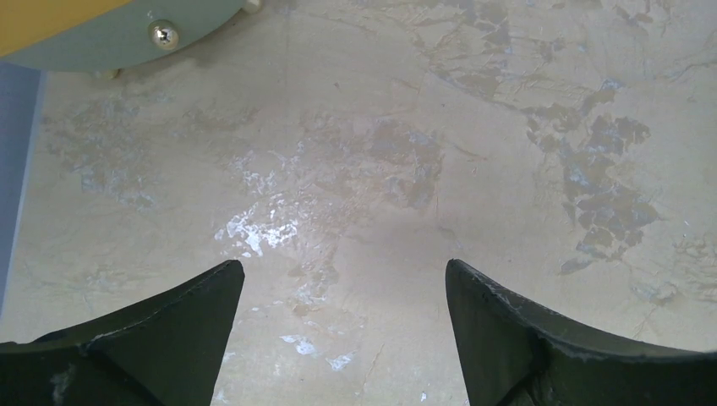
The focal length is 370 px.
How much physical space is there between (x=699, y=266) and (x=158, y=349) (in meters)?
0.48

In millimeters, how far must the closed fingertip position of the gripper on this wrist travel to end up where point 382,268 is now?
211

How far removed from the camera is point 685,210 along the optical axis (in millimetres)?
365

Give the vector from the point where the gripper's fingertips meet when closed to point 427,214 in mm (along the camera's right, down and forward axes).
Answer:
(70, -16, 210)

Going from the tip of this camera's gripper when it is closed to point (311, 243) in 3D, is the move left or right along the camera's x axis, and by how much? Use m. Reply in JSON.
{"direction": "left", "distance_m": 0.043}

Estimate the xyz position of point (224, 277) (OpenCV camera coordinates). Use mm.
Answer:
(-49, 25, 127)

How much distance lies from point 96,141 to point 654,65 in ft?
1.86

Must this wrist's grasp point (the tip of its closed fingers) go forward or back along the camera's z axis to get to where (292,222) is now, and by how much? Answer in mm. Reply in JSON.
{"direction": "forward", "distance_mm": 206}

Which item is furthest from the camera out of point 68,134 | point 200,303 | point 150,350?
point 68,134

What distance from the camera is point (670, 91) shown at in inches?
14.51

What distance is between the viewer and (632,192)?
0.36 m

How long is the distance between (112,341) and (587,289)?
1.315 ft

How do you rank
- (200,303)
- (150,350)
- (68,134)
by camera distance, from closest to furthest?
(150,350) < (200,303) < (68,134)

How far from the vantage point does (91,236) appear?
348mm

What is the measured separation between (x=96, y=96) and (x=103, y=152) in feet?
0.18

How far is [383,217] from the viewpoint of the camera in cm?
35.7

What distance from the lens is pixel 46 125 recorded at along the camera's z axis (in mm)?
351

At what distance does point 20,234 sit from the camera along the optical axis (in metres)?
0.35

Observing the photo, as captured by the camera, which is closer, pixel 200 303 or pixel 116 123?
pixel 200 303

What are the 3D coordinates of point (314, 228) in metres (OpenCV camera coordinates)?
(-0.047, 0.021, 0.355)

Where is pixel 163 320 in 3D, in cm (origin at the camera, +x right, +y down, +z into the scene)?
(-4.8, 2.7, 8.7)

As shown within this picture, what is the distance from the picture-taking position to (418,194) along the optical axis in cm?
35.8

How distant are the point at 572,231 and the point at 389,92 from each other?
229 millimetres

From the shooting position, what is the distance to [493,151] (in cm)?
36.2

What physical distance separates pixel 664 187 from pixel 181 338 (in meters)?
0.45

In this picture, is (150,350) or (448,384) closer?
(150,350)
